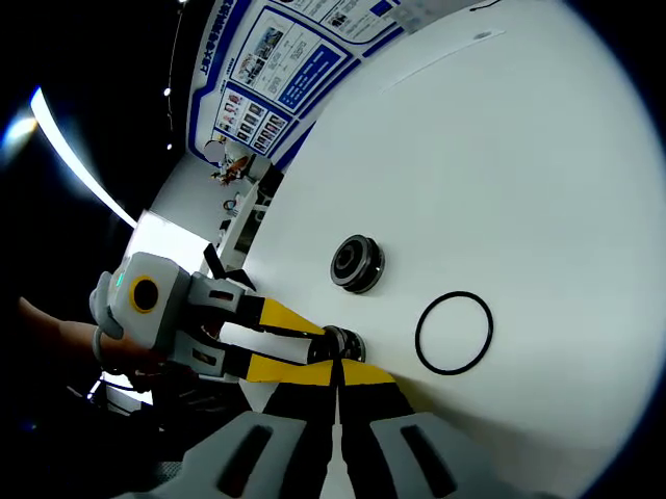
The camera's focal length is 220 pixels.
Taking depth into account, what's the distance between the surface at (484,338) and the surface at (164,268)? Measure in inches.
8.0 in.

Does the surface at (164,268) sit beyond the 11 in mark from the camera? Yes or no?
No.

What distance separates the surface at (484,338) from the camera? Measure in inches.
3.2 in.

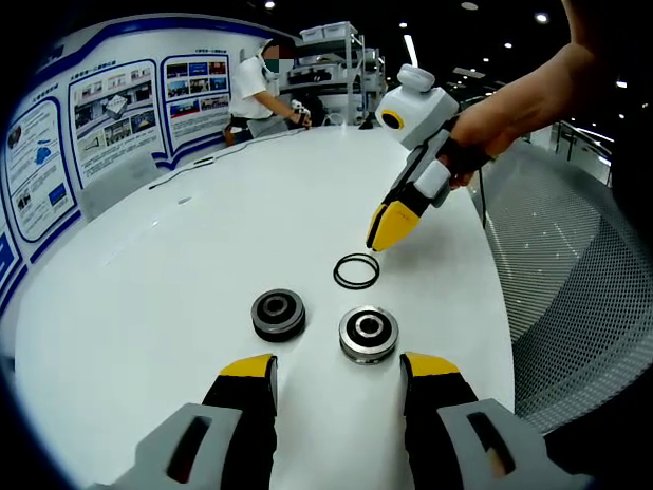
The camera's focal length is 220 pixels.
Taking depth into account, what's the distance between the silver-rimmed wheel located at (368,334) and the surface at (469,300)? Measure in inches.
4.4 in.

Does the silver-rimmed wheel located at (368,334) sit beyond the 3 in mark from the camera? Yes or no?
Yes.

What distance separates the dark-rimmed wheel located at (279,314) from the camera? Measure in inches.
6.1 in.

